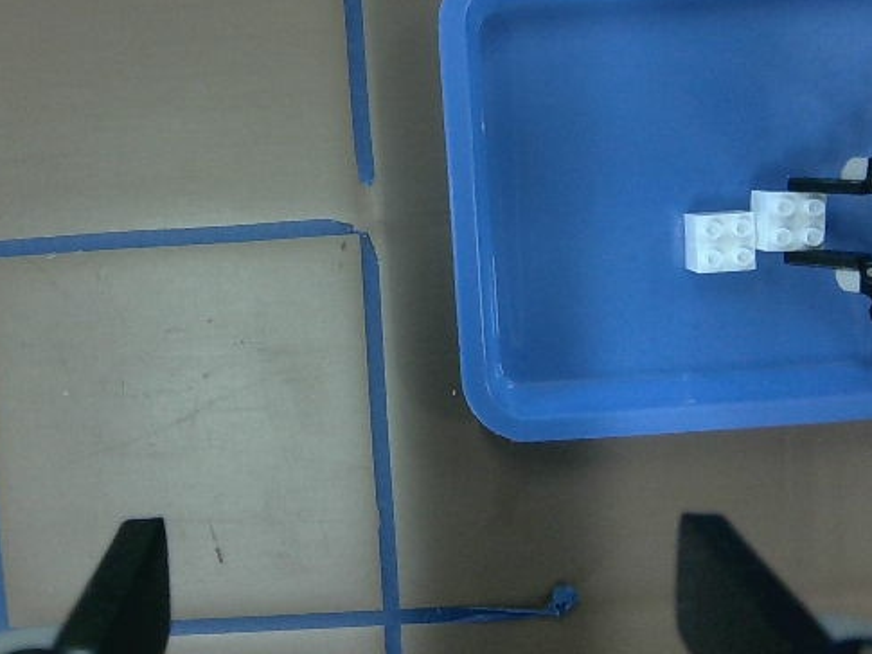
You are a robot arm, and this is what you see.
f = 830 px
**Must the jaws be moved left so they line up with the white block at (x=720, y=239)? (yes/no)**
No.

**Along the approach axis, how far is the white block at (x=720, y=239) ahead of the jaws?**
30.6 cm.

